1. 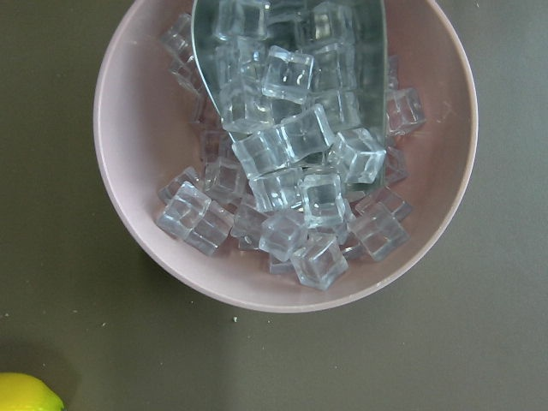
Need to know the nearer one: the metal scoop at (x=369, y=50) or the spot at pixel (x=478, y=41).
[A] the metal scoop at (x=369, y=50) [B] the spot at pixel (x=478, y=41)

[A] the metal scoop at (x=369, y=50)

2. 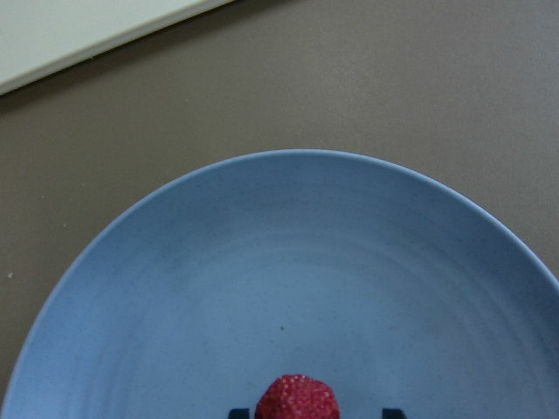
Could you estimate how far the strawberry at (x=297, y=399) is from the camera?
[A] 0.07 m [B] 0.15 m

[B] 0.15 m

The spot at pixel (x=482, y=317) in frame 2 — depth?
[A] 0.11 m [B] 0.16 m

[B] 0.16 m

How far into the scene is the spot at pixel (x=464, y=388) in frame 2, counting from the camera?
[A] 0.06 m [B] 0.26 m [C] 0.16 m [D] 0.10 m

[C] 0.16 m

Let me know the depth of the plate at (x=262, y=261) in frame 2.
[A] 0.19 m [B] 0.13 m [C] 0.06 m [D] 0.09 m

[A] 0.19 m

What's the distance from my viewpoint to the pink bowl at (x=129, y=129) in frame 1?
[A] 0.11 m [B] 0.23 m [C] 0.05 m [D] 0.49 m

[B] 0.23 m

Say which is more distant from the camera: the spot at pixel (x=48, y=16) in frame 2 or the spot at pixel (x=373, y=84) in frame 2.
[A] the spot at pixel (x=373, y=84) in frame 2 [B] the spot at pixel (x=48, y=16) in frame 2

[B] the spot at pixel (x=48, y=16) in frame 2

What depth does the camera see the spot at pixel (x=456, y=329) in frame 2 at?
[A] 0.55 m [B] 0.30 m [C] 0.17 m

[C] 0.17 m

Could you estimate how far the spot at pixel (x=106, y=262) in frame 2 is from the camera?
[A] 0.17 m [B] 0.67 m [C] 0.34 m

[A] 0.17 m

